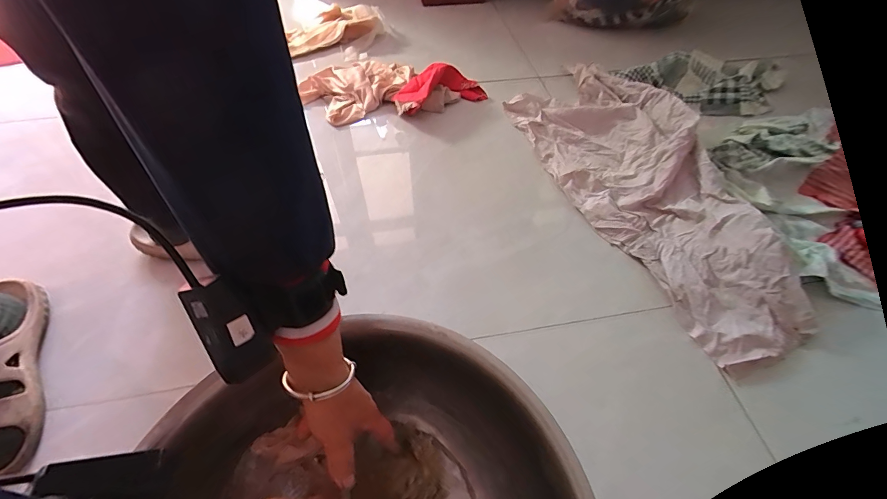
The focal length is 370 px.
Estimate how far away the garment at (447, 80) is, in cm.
78.5
